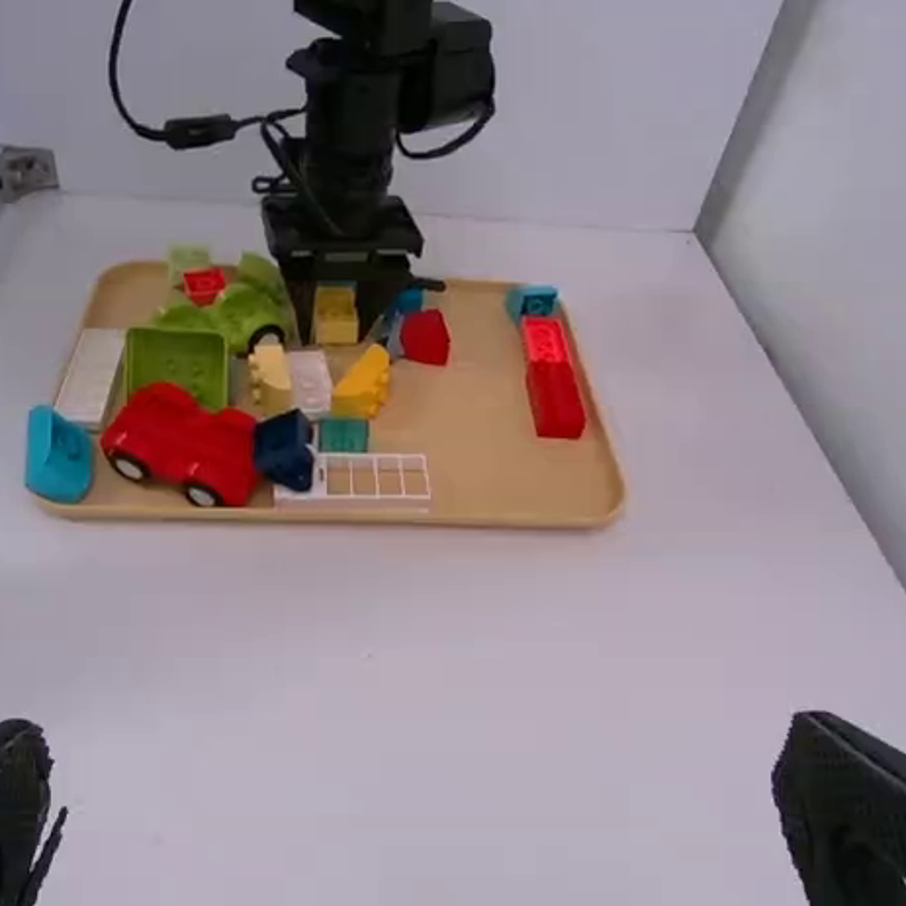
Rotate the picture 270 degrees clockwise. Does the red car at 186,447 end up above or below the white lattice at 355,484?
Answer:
below
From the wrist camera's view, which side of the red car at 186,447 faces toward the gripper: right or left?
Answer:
right
